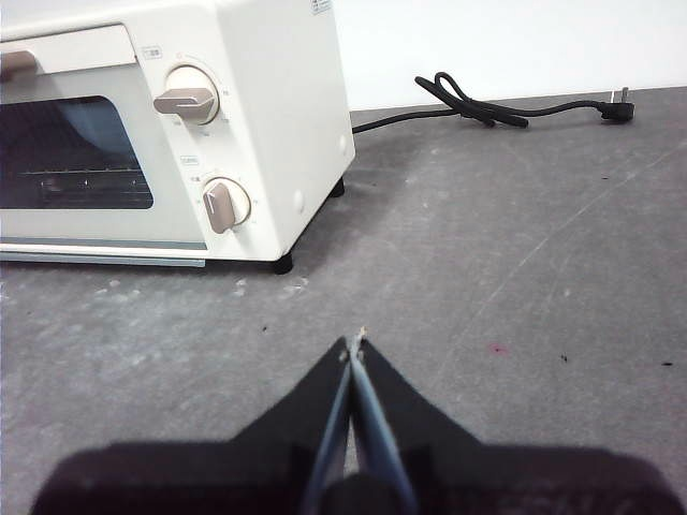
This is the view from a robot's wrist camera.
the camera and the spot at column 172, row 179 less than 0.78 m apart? yes
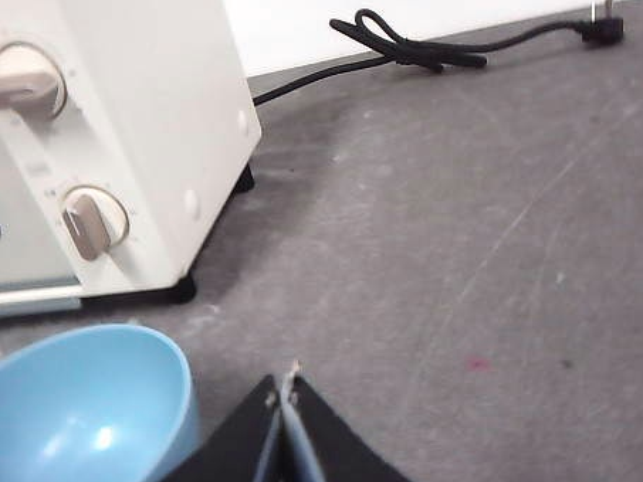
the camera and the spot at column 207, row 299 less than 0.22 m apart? no
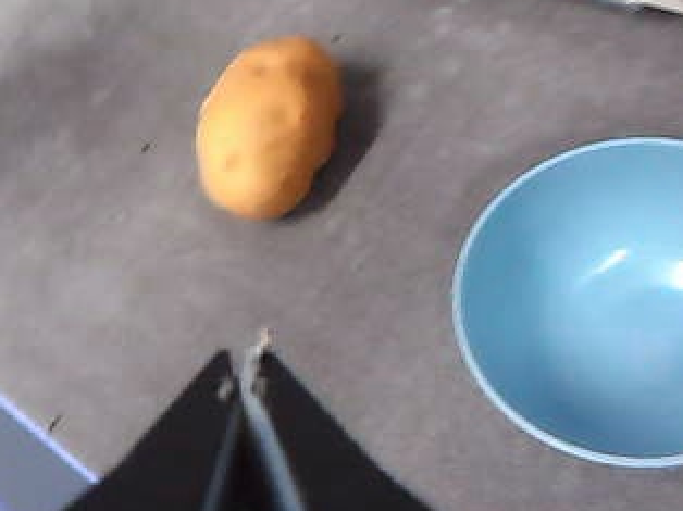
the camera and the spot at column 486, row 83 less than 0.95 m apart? yes
